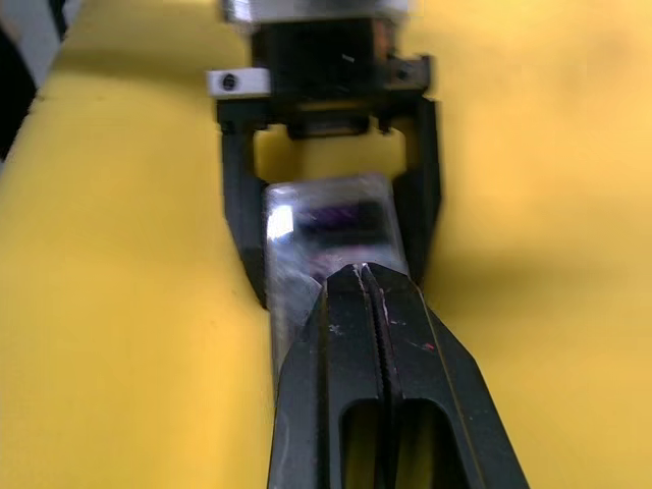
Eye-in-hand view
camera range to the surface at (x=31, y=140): 7 inches.
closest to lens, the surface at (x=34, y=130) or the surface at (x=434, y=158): The surface at (x=434, y=158).
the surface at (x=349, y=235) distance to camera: 5 inches.
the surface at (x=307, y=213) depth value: 5 inches.
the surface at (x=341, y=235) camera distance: 5 inches.
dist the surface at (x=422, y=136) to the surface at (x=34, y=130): 7 inches.
